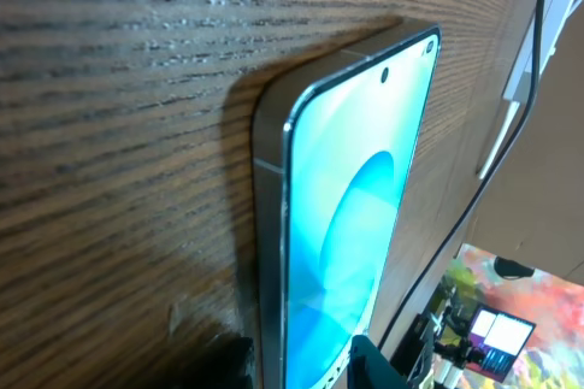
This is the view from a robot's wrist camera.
how far is the phone seen at <338, 115> away from the gripper tips
Answer in centimeters. 5.8
